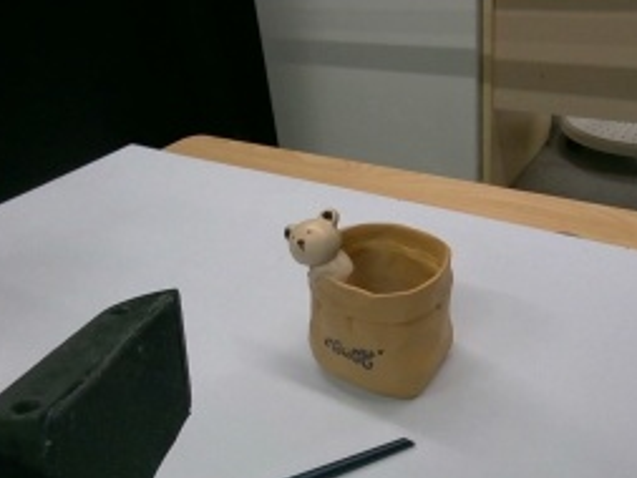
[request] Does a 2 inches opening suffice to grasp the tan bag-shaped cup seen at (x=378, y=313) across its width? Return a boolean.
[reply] false
